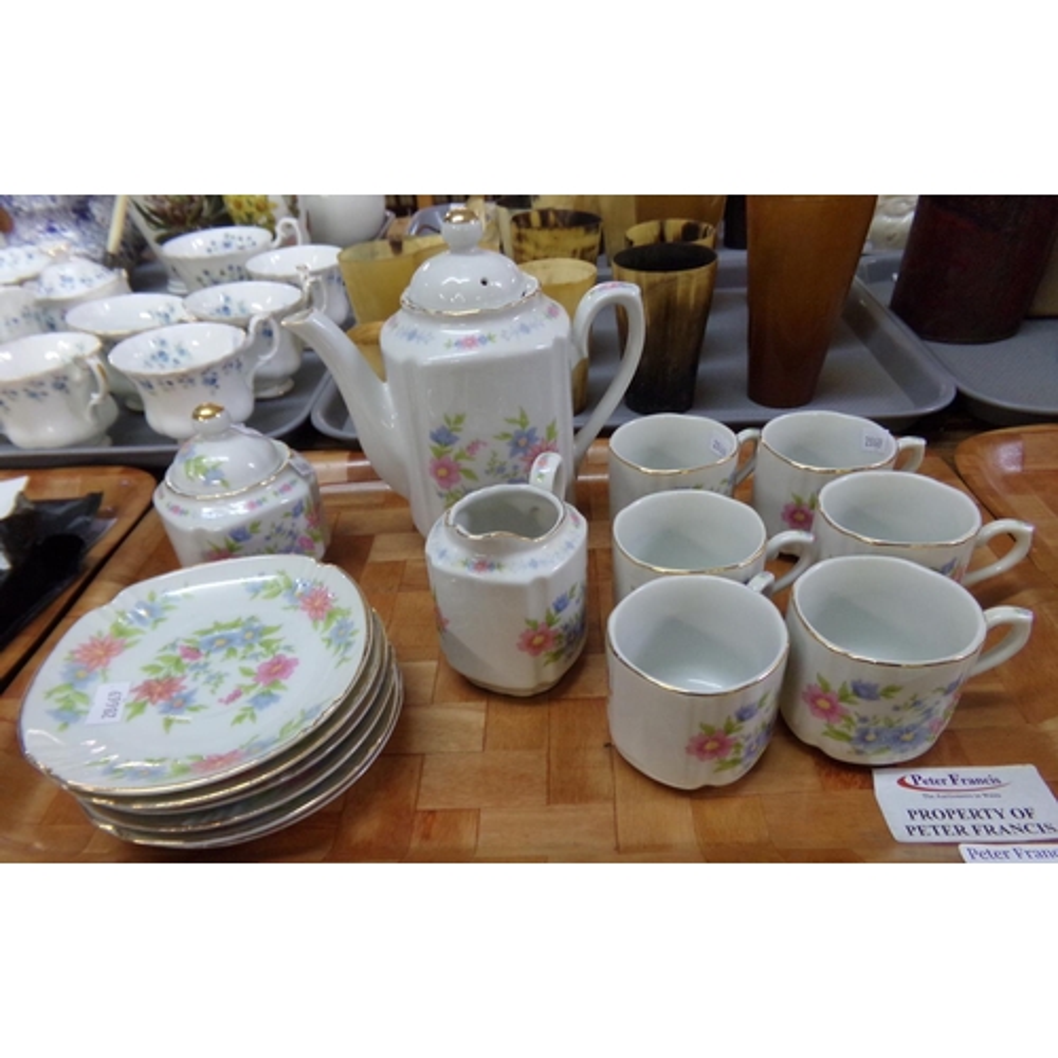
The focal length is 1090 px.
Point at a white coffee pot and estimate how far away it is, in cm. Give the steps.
Location: (470, 375)
Edge pixels: (356, 422), (640, 307)
Apparent span = √((640 - 356)² + (422 - 307)²) = 306 px
Real span ≈ 13.9 cm
Depth = focal length × real span / apparent span = 1090 × 13.9 / 306 = 49.5 cm
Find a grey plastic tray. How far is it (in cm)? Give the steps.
Location: (845, 384)
Edge pixels: (324, 390), (927, 358)
Apparent span = √((927 - 324)² + (390 - 358)²) = 604 px
Real span ≈ 38.1 cm
Depth = focal length × real span / apparent span = 1090 × 38.1 / 604 = 68.8 cm
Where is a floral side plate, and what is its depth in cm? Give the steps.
Location: (197, 673)
Edge pixels: (24, 745), (362, 606)
Apparent span = √((362 - 24)² + (745 - 606)²) = 365 px
Real span ≈ 15.5 cm
Depth = focal length × real span / apparent span = 1090 × 15.5 / 365 = 46.3 cm
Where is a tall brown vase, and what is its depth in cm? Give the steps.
Location: (798, 286)
Edge pixels: (773, 407), (817, 195)
Apparent span = √((817 - 773)² + (407 - 195)²) = 217 px
Real span ≈ 12.0 cm
Depth = focal length × real span / apparent span = 1090 × 12.0 / 217 = 60.3 cm
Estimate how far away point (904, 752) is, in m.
0.436
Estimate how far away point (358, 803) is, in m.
0.442
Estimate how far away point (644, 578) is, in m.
0.468
